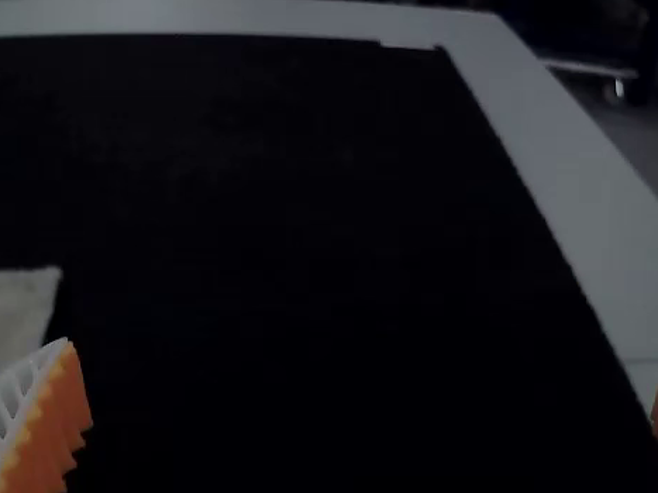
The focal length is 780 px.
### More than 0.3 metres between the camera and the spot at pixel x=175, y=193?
yep

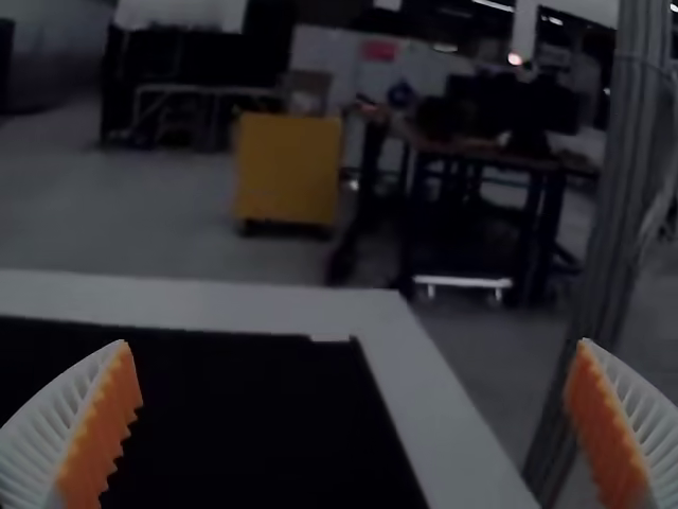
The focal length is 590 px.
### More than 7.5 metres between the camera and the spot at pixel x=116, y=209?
nope

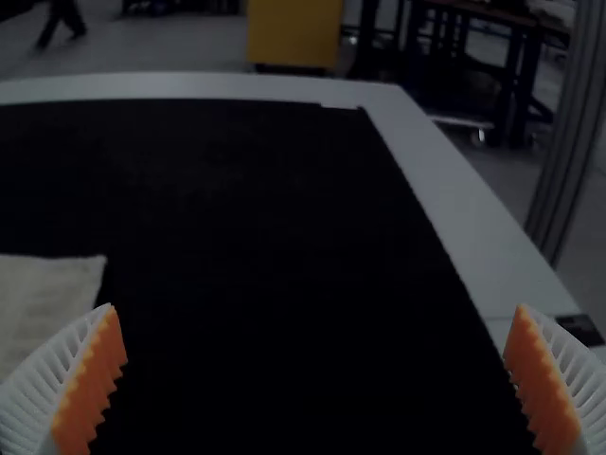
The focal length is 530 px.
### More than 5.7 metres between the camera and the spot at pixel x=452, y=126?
nope

